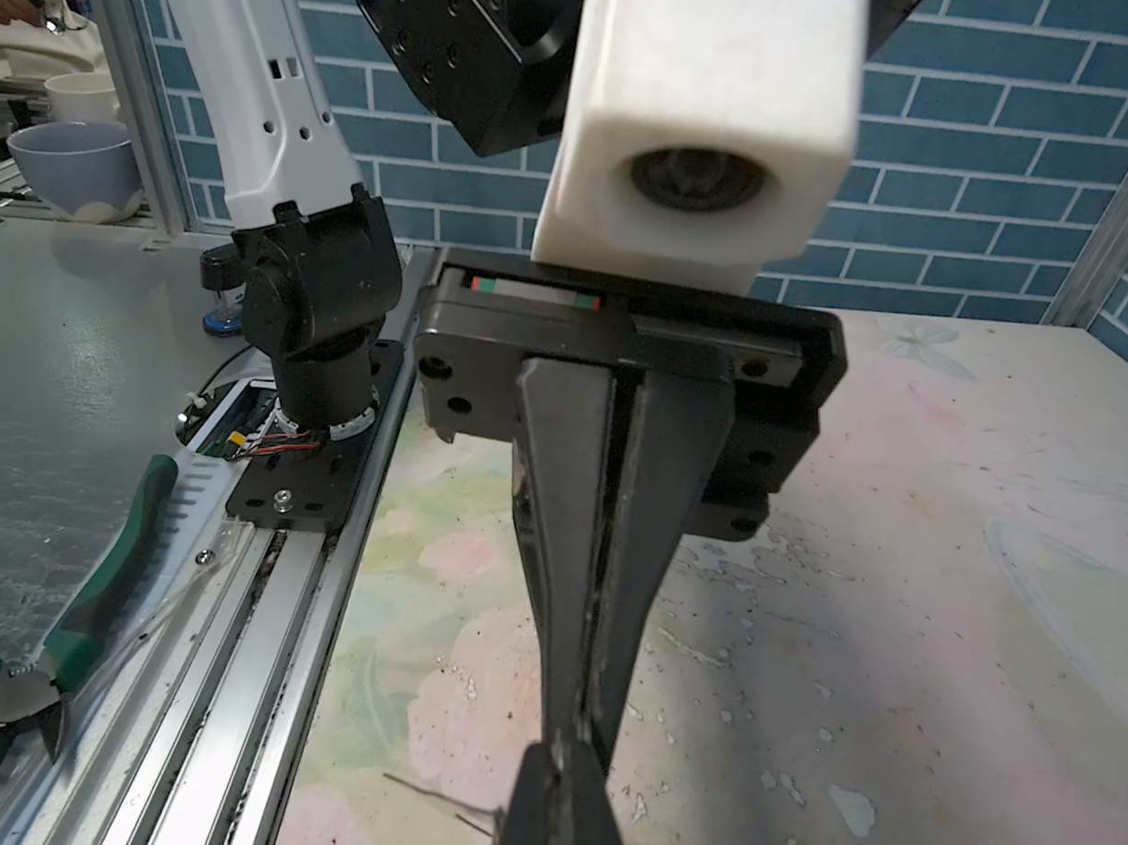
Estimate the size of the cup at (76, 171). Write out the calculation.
Actual size ≈ 11.8 cm
Edge pixels: (63, 122), (91, 222)
Apparent size = √((91 - 63)² + (222 - 122)²) = 104 px
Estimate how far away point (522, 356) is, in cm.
12.7
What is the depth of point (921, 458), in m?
0.483
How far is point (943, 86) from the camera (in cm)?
60.3
